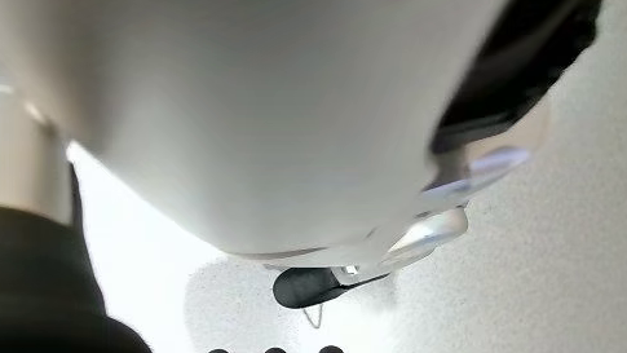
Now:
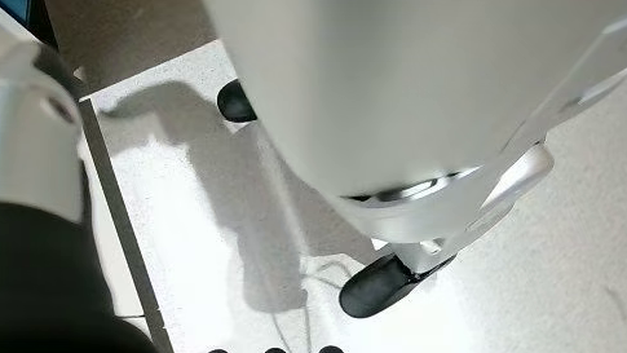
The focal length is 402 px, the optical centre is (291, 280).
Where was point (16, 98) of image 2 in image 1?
on the gripper
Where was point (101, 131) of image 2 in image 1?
out of view
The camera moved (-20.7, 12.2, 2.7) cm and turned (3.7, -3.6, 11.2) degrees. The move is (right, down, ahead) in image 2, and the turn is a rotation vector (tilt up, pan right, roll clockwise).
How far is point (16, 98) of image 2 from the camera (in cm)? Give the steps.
Same point in image 1: it moves with the camera, so can't triangulate
Depth by eye ≈ 7.4 cm
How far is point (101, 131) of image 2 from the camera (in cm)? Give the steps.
Same point in image 1: out of view, so can't triangulate
Depth by eye ≈ 66.5 cm
